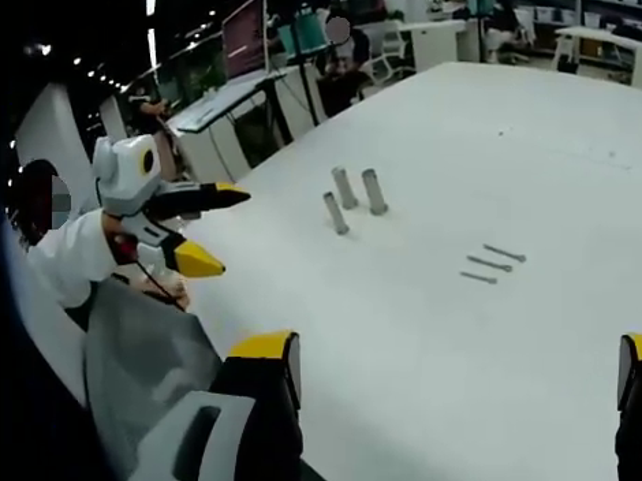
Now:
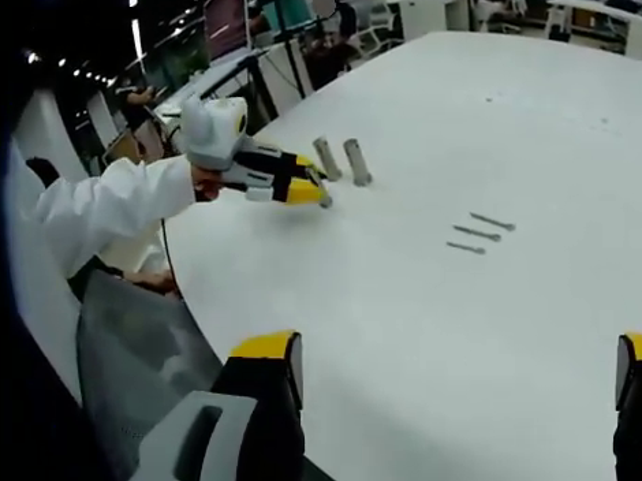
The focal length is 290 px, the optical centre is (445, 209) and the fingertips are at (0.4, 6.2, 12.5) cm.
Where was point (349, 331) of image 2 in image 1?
[361, 354]
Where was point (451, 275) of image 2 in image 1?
[464, 303]
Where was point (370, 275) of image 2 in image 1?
[385, 302]
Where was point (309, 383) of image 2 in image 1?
[307, 384]
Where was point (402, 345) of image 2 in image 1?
[413, 369]
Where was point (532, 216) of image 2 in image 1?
[541, 247]
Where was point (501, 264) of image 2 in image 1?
[512, 294]
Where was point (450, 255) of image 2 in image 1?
[462, 285]
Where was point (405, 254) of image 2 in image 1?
[419, 283]
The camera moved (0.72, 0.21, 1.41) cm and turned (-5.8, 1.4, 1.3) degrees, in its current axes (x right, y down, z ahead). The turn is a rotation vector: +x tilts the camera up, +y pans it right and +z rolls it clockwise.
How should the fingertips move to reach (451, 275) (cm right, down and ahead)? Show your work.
In image 1: (464, 303)
Lens distortion: small
Without the rotation = (464, 303) rotated by (5.8, -1.4, -1.3) degrees = (458, 271)
Shift in x = 458 - 451 = 7 px, too small to triangulate
Estimated depth ≈ 27.4 cm
Right of the camera = (x - centre x) · depth / focal length = (451 - 445) · 27.4 / 290 = 0.6 cm
Down from the camera = (y - centre y) · depth / focal length = (275 - 209) · 27.4 / 290 = 6.2 cm
From the fingertips = (right, down, depth) - fingertips = (0.6, 6.2, 27.4) - (0.4, 6.2, 12.5) = (0.2, 0.0, 14.9) cm
Between the fingers? no
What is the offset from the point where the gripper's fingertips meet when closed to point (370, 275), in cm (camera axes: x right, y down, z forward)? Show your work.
In image 1: (385, 302)
Lens distortion: small
Without the rotation = (385, 302) rotated by (5.8, -1.4, -1.3) degrees = (381, 272)
Shift in x = 381 - 370 = 11 px
Pixels from centre = 381 - 445 = -64 px
Depth = (focal length · move right - pixels from centre · move ahead) / shift = (290 · 0.72 - (-64) · 1.41) / 11 = (208.8 - (-90.24)) / 11 = 299.04 / 11 = 27.2 cm
Right of the camera ≈ -7.3 cm
Down from the camera ≈ 6.4 cm
From the fingertips = (right, down, depth) - fingertips = (-7.3, 6.4, 27.2) - (0.4, 6.2, 12.5) = (-7.7, 0.2, 14.7) cm
Between the fingers? no
